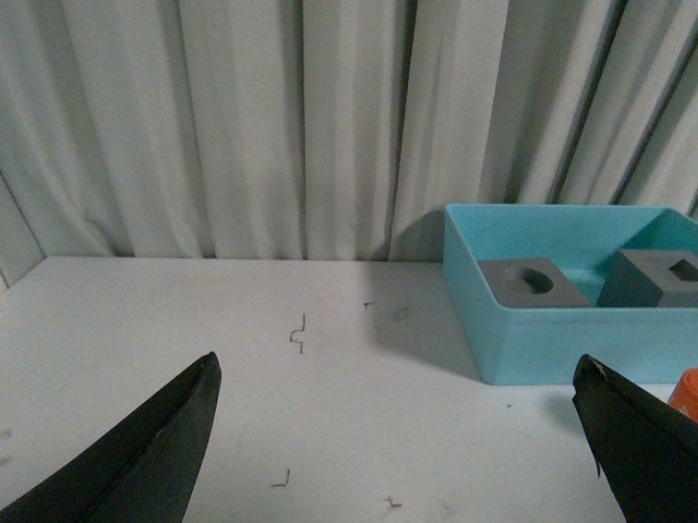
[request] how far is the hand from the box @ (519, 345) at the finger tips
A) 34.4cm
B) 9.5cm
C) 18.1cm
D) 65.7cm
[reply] A)
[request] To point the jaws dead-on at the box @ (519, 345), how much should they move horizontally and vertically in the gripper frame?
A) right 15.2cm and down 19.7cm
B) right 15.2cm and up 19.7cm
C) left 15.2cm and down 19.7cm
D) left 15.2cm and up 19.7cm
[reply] A)
